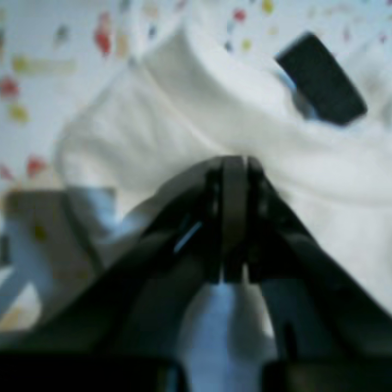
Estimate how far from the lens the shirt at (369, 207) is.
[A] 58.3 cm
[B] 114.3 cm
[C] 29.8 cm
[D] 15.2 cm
D

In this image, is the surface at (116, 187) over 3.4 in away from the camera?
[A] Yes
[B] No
A

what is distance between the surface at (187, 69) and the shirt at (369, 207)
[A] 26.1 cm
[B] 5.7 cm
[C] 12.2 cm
C

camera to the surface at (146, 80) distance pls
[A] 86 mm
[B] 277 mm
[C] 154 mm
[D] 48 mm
C

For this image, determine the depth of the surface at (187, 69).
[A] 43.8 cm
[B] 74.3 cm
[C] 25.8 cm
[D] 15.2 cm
D

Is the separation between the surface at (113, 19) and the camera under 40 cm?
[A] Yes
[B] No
A

